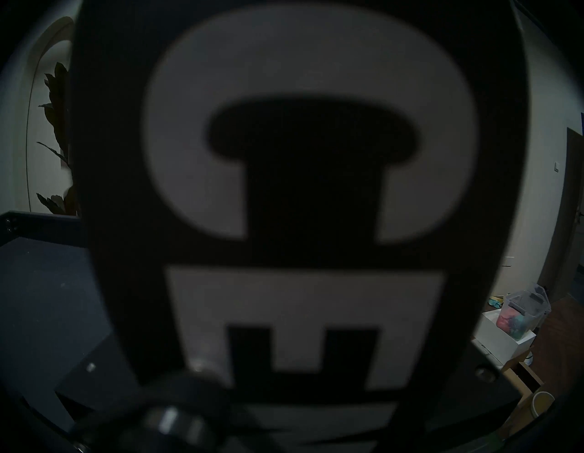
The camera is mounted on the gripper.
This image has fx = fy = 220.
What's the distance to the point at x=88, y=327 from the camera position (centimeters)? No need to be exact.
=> 19 centimeters
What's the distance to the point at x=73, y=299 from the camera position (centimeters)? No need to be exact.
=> 22 centimeters
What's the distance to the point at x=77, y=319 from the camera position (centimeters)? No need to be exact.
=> 19 centimeters
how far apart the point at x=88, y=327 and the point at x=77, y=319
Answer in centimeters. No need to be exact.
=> 2 centimeters
